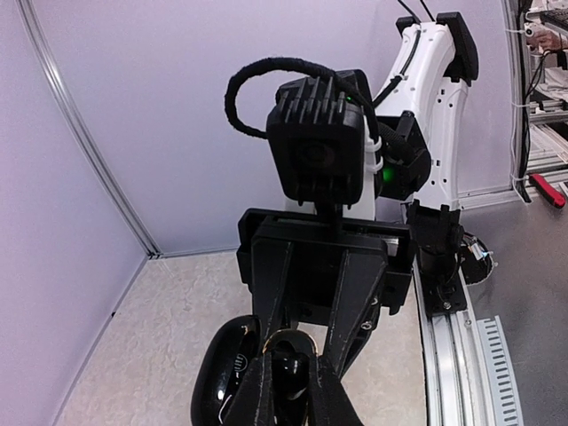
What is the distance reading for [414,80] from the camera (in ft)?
0.949

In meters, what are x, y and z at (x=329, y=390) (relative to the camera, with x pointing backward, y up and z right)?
(-0.073, -0.046, 0.012)

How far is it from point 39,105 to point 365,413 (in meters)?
0.929

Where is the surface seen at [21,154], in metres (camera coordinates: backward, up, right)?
(-0.533, 0.135, -0.604)

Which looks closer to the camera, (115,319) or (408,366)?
(408,366)

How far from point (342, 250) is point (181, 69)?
592 millimetres

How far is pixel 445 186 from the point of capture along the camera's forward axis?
1.329ft

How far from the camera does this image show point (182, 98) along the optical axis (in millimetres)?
626

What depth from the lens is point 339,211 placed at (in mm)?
162

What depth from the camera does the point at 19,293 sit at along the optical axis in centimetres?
48.8

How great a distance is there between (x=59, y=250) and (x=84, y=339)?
22.8 centimetres

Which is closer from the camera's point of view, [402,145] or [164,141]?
[402,145]

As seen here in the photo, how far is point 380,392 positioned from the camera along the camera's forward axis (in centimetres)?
37.8

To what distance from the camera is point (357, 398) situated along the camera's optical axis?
1.254 ft

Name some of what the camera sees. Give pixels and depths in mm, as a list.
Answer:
- glossy black charging case (217,374): 97 mm
- small glossy black earbud (293,377): 85 mm

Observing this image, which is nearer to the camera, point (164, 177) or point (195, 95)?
point (195, 95)

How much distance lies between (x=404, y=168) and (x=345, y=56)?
374 mm

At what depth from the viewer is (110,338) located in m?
0.627
